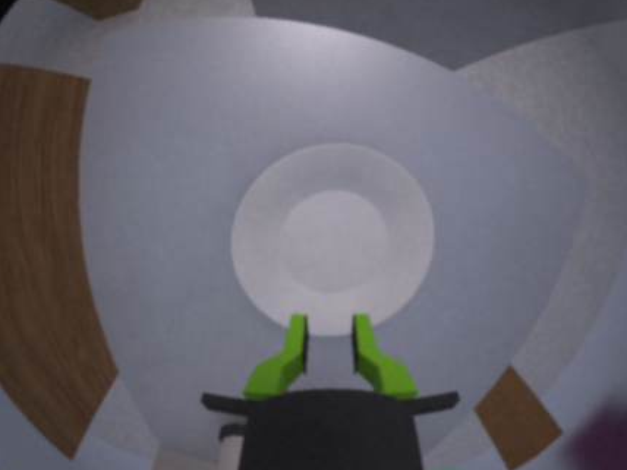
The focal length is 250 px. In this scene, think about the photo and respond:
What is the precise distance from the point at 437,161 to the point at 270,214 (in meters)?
0.15

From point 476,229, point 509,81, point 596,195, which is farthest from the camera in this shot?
point 596,195

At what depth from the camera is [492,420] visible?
3.038ft

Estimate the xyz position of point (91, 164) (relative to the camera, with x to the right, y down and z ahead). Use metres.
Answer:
(-0.223, -0.074, 0.171)

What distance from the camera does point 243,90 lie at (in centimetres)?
16.6

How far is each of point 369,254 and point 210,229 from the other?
0.14m

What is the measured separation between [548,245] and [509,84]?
1.37 metres

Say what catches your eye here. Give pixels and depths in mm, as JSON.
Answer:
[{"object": "plate", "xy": [333, 237], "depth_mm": 203}]

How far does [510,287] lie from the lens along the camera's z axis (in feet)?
0.78

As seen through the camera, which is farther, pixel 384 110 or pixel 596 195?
pixel 596 195

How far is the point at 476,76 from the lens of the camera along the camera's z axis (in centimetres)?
90.8

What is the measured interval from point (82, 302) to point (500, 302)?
80.2 centimetres

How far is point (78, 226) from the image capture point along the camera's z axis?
0.37 m

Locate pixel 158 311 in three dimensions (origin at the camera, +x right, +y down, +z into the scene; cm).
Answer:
(-16.9, 7.9, 22.3)

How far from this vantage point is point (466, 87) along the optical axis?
16.8 centimetres

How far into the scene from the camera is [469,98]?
17.2 cm

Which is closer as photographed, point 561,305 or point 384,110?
point 384,110

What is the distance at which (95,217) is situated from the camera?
18.7 cm
